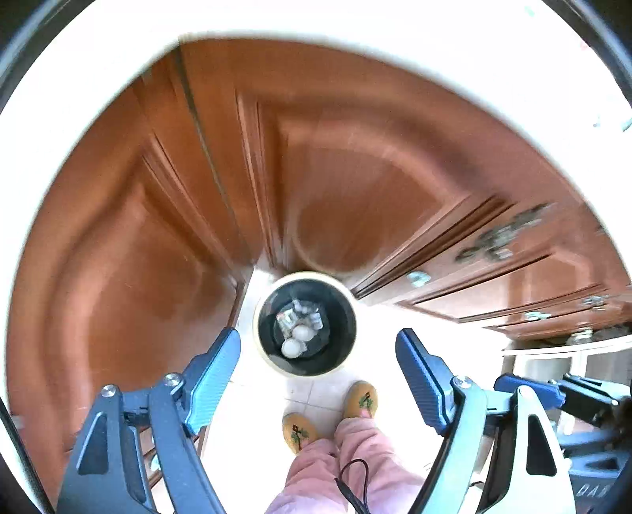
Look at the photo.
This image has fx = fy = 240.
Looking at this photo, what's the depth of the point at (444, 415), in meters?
Maybe 0.060 meters.
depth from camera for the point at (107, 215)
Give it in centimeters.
12.2 centimeters or so.
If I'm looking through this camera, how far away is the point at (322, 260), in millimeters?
The depth is 499 millimeters.
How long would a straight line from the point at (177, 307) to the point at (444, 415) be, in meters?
About 0.344 meters.
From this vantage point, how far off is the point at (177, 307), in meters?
0.308 meters.
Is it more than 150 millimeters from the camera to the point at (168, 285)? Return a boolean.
True
